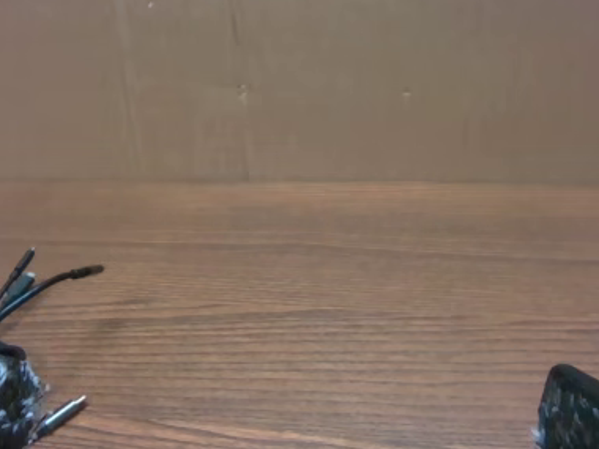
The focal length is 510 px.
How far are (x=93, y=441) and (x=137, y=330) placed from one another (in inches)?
4.07

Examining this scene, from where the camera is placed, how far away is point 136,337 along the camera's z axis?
0.396 m

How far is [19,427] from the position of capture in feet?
0.298

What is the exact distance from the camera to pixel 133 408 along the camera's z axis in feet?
1.099

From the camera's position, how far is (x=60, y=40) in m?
0.599

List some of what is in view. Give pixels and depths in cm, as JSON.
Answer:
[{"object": "plain cardboard wall", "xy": [426, 48], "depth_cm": 54.9}]

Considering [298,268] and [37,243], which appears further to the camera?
[37,243]

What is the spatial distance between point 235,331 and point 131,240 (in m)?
0.197

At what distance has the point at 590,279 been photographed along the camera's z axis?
1.408 feet

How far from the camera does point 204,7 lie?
55.9cm

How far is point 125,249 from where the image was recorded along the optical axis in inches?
20.37

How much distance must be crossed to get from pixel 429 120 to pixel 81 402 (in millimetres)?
450

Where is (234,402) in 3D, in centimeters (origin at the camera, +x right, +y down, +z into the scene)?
(-4.3, 11.5, 33.6)

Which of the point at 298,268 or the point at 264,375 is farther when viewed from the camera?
the point at 298,268

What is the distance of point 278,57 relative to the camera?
22.62 inches

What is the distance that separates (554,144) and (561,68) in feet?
0.278

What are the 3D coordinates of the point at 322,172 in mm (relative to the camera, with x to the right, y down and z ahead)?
(28, -65, 633)

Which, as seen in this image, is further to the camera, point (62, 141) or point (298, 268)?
point (62, 141)
